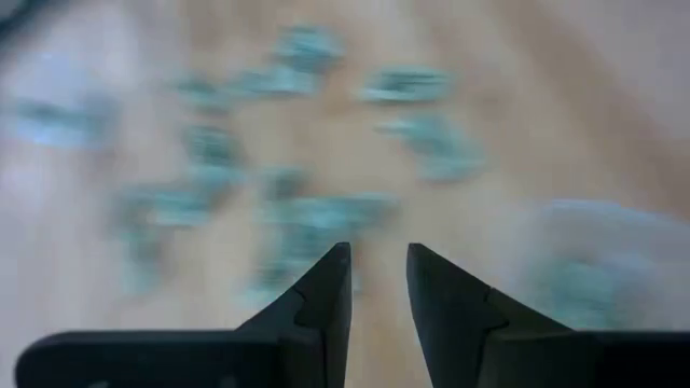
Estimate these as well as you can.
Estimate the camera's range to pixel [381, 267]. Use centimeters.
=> about 21.8 cm
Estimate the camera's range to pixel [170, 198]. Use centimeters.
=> about 30.1 cm
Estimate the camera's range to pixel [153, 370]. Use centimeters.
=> about 3.6 cm
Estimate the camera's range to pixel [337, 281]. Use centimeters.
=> about 7.8 cm
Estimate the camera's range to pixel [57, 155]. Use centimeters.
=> about 41.4 cm
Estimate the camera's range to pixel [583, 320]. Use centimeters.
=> about 17.0 cm
